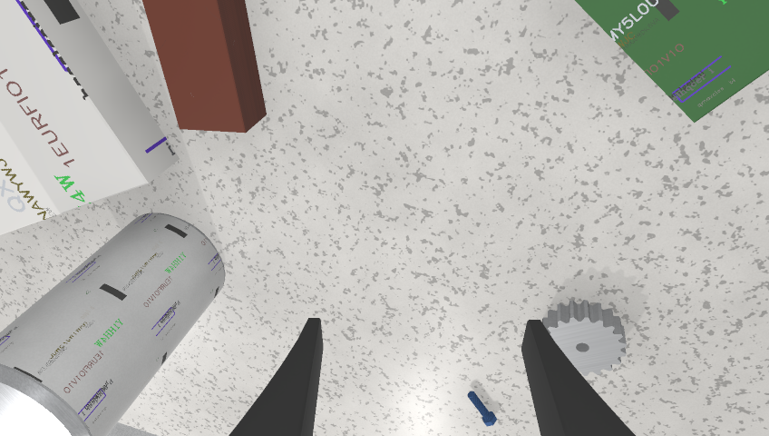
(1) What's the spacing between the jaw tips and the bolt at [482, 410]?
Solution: My estimate: 19.5 centimeters.
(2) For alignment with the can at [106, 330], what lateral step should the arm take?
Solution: My estimate is 13.7 centimeters left.
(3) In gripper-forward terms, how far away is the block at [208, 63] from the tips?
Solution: 11.4 centimeters ahead.
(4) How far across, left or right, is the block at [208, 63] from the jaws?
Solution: About 8.6 centimeters left.
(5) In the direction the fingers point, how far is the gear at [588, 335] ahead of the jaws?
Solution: Approx. 7.5 centimeters.
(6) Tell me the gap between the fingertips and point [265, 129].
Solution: 15.0 centimeters in a straight line.
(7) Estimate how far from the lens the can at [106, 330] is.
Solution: Somewhere near 24.0 centimeters.
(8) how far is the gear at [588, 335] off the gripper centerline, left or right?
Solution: I'd say 8.8 centimeters right.
